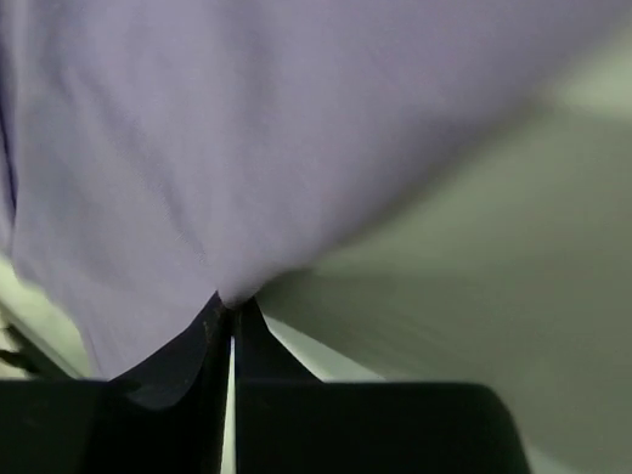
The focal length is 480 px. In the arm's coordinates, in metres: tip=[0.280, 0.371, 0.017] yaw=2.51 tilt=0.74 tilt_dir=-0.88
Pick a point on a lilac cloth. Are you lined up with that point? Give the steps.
Lilac cloth: at (219, 95)
Going straight down, the gripper lands at: (235, 298)
Error right in the image ≈ -0.002 m
Error up in the image ≈ 0.065 m
Image right, in the arm's axes = (cos(yaw), sin(yaw)) = (cos(2.51), sin(2.51)) = (-0.807, 0.590)
Image up, in the arm's axes = (-sin(yaw), cos(yaw)) = (-0.590, -0.807)
Move = error right × image right + error up × image up = -0.002 × (-0.807, 0.590) + 0.065 × (-0.590, -0.807) = (-0.037, -0.054) m
Goal = tip + move = (0.280, 0.371) + (-0.037, -0.054) = (0.243, 0.317) m
Distance to move = √((-0.037)² + (-0.054)²) = 0.065 m
Lined up (within 0.02 m)? 0.065 ≥ 0.02, so no
